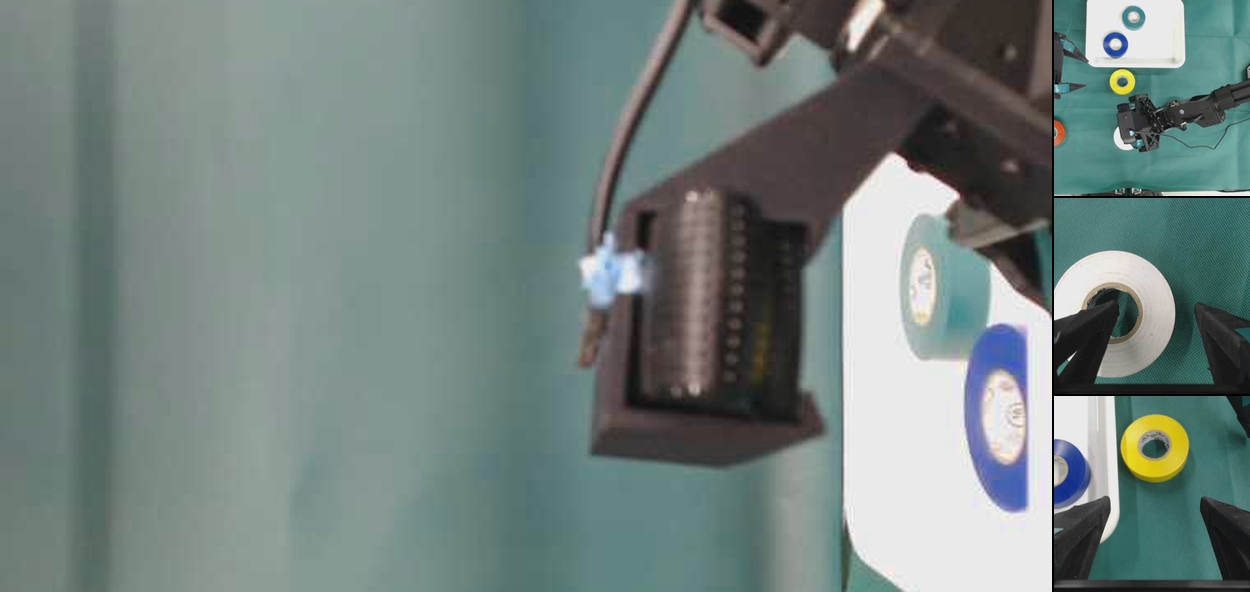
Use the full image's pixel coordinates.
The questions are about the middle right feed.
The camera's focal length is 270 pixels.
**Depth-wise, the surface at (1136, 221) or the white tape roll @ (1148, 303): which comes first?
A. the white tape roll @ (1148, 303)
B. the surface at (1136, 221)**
A

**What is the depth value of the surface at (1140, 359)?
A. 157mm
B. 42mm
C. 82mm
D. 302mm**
A

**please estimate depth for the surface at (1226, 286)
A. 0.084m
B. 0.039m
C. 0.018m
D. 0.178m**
D

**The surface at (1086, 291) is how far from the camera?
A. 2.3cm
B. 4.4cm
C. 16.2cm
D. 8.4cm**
C

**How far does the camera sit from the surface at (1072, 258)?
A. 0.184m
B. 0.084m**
A

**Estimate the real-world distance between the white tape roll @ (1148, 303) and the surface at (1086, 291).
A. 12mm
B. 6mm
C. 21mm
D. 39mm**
D

